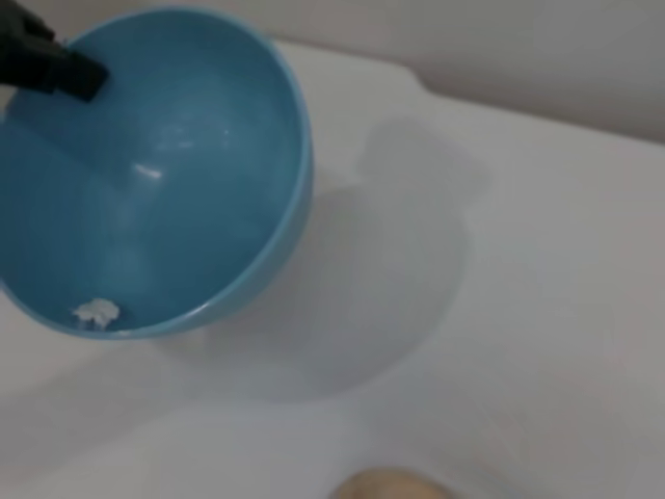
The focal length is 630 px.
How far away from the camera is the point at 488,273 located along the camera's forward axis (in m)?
0.324

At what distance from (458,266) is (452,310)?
29 mm

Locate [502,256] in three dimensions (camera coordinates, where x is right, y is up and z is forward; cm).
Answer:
(8.5, -0.3, 33.0)

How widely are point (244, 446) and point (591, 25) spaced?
0.307 metres

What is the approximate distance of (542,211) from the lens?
0.341m

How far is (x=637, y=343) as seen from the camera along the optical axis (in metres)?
0.275

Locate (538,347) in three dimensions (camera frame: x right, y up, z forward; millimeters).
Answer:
(91, -44, 288)

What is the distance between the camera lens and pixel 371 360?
31.0cm

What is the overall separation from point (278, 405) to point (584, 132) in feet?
0.764

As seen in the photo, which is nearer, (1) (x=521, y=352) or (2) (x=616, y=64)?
(1) (x=521, y=352)

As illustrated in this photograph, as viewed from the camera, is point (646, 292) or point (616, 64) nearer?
point (646, 292)

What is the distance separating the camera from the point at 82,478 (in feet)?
1.034

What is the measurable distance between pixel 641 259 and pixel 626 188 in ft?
0.159

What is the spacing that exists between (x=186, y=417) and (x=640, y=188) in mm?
262

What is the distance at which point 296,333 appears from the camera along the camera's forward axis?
338 mm

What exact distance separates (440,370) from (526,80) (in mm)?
245

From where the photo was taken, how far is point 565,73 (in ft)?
1.367

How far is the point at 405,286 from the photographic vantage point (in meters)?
0.336

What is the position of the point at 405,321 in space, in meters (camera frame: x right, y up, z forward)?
(0.034, -0.036, 0.320)

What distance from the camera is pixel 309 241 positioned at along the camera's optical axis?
0.383 m
